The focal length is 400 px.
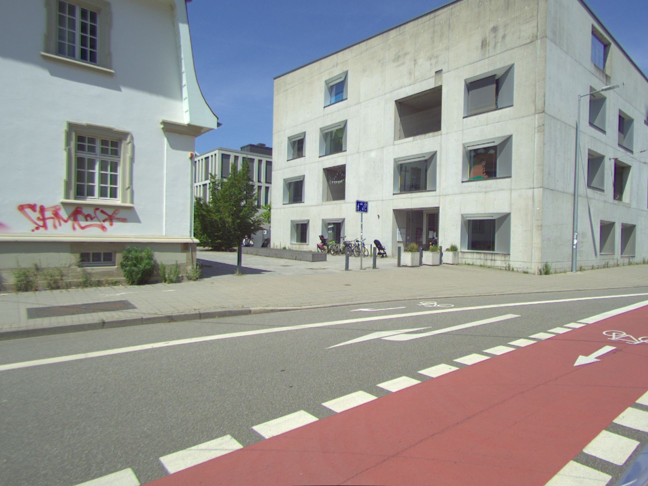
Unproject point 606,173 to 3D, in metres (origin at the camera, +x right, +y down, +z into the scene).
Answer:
(16.36, -3.87, 22.47)

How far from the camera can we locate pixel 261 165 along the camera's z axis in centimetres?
6177

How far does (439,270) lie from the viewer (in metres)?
16.8

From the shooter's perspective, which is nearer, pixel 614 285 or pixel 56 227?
pixel 56 227

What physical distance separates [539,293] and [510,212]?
8.66 m

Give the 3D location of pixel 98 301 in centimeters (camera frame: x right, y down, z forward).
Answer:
(-464, 116, 854)

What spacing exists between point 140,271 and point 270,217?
25.9 m

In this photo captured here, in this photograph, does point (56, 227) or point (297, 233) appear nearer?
point (56, 227)

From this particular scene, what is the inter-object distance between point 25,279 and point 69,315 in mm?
3205

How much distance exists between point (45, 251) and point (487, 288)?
12.2 metres

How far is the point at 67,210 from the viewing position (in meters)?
9.98

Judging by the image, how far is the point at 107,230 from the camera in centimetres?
1053

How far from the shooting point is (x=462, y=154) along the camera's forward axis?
20841 millimetres

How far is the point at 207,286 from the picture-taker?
10669mm

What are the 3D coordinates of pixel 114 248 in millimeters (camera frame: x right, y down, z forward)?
(-5336, 122, 10535)

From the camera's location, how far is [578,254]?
62.9 feet

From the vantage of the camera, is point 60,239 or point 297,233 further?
point 297,233

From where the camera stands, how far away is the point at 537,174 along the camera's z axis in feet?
58.2

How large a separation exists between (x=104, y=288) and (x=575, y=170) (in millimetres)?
20876

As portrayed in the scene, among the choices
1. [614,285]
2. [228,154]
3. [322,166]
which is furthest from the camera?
[228,154]

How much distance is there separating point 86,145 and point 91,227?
2.08 m

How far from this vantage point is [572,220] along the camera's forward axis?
63.9ft

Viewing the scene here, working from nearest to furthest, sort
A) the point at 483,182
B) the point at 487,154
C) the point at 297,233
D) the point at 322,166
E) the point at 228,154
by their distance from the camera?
the point at 483,182 < the point at 487,154 < the point at 322,166 < the point at 297,233 < the point at 228,154
